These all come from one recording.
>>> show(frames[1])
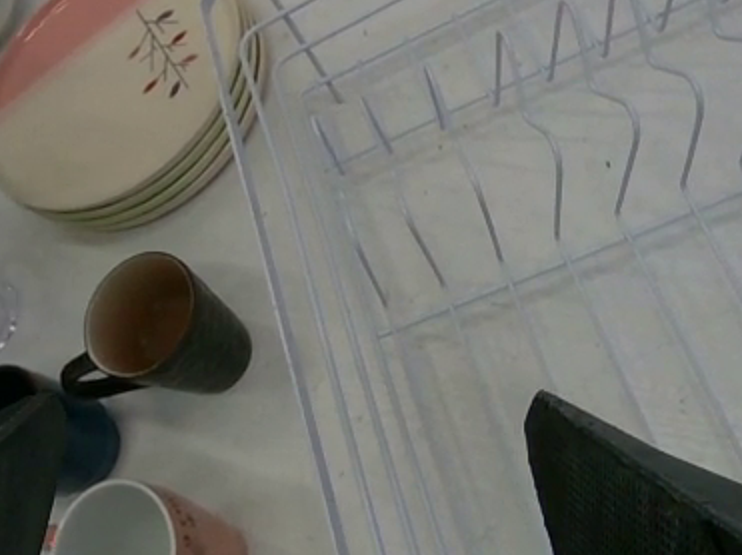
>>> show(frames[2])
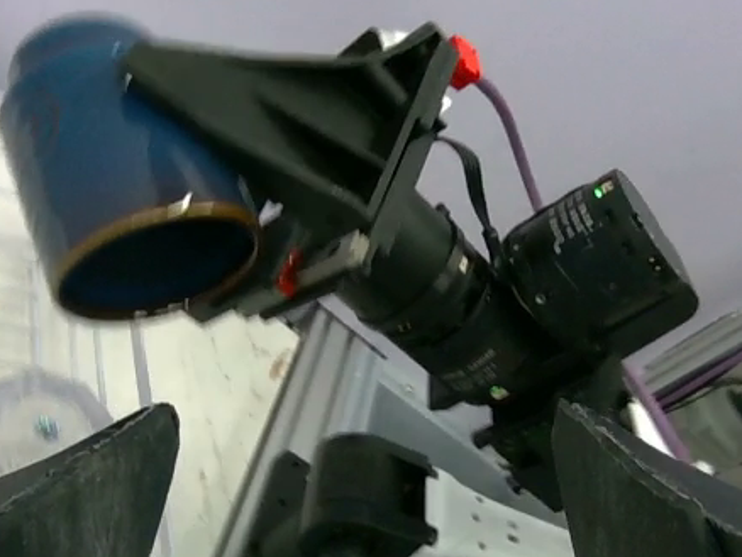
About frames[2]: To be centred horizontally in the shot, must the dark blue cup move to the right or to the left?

right

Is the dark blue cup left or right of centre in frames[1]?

left

